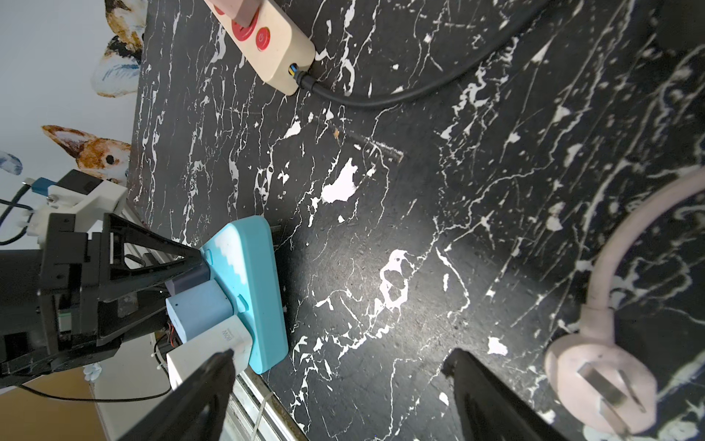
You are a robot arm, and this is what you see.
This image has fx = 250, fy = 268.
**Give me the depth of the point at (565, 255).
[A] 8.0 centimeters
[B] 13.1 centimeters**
B

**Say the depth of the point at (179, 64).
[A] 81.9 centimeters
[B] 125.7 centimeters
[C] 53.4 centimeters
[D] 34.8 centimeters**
D

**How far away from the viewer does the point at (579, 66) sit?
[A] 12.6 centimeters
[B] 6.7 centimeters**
A

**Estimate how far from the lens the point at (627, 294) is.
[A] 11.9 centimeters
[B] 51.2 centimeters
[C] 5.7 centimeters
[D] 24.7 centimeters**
A

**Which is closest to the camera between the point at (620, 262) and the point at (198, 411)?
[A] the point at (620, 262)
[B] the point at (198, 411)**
B

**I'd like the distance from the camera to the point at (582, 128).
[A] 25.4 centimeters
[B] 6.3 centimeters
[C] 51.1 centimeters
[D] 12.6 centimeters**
D

